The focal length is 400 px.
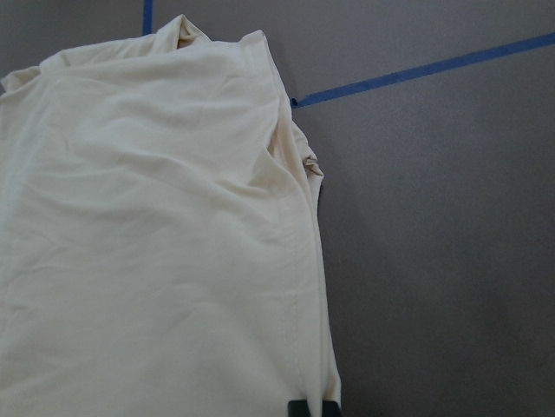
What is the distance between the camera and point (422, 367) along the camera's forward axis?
0.212 meters

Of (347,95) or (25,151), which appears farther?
(25,151)

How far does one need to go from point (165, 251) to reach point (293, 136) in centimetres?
11.9

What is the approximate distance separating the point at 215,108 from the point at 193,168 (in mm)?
56

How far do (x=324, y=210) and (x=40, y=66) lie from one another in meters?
0.312

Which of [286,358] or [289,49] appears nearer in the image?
[286,358]

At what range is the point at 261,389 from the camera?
20.7 centimetres

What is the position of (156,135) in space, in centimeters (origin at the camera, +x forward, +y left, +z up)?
(31.6, 9.6, 5.6)

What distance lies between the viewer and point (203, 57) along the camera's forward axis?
1.096 feet

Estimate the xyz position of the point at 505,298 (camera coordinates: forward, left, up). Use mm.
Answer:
(219, -124, -50)

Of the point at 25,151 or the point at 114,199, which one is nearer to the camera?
the point at 114,199

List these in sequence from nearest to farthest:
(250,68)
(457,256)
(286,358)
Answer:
(286,358) → (457,256) → (250,68)

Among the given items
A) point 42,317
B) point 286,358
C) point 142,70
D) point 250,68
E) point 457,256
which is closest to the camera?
point 286,358

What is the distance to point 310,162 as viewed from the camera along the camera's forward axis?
283 millimetres

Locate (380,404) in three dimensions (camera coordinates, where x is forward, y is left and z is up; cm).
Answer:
(20.8, -5.3, -10.2)

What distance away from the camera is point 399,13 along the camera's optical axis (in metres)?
0.335

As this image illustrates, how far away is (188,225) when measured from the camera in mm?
272

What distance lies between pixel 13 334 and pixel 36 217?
8.6 centimetres

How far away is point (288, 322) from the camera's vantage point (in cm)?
21.4

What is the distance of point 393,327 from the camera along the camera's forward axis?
22.4 centimetres

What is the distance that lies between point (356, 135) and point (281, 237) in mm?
100

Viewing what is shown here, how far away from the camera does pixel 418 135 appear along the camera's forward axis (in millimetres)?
278

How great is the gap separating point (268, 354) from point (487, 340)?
116 mm
